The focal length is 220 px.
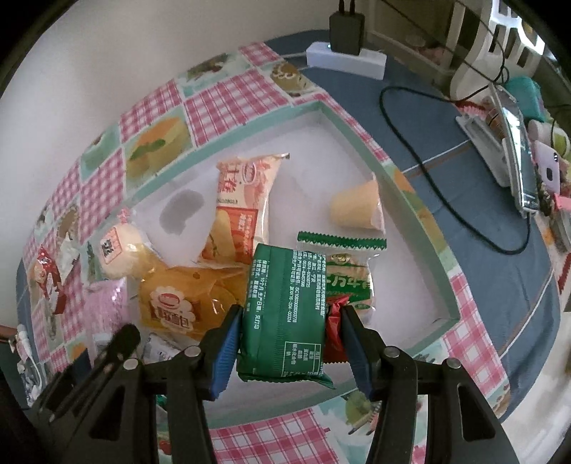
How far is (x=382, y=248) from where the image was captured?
0.15m

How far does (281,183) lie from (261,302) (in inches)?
4.72

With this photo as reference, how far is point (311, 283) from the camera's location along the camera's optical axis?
0.11 meters

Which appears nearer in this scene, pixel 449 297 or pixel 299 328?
pixel 299 328

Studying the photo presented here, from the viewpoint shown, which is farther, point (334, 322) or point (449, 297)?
point (449, 297)

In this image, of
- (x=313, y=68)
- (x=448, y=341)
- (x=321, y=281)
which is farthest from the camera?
(x=313, y=68)

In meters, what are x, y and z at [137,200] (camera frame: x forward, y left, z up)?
(0.192, 0.163, 0.055)

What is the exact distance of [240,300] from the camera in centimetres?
14.2

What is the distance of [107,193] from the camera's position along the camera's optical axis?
23.4 cm

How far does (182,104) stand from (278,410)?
0.39m

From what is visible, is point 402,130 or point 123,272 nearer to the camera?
point 123,272

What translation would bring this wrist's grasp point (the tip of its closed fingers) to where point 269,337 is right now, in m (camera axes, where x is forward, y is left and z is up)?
(-0.031, 0.010, -0.004)

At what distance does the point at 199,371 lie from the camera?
0.07 m

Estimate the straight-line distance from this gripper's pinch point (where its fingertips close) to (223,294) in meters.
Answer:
0.04

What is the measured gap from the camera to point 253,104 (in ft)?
0.74

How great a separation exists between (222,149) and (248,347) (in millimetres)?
182

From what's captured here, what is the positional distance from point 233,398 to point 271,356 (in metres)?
0.10

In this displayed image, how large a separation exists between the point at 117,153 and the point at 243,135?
0.24 meters

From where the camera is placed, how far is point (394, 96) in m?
0.21

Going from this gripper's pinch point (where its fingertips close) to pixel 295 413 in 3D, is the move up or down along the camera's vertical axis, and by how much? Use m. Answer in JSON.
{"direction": "down", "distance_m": 0.095}

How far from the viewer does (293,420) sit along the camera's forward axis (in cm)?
14.1

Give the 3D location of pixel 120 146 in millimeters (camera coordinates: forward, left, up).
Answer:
(248, 273, 171)

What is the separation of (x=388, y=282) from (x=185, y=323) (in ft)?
0.49

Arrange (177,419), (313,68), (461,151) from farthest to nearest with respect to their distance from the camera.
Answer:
1. (313,68)
2. (461,151)
3. (177,419)

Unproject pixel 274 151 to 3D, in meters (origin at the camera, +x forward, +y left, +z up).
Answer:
(0.200, 0.014, 0.098)

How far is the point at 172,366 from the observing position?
0.06 meters

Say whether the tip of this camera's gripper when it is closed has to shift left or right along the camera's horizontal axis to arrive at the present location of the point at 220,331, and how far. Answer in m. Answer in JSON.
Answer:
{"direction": "left", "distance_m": 0.031}
